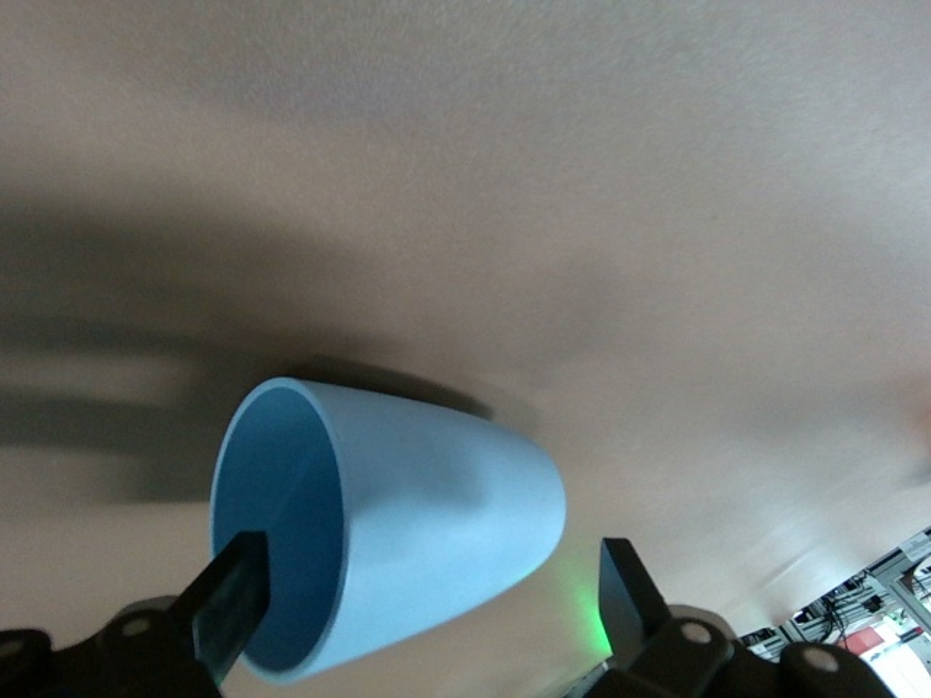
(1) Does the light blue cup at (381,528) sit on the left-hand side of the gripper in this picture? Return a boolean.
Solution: True
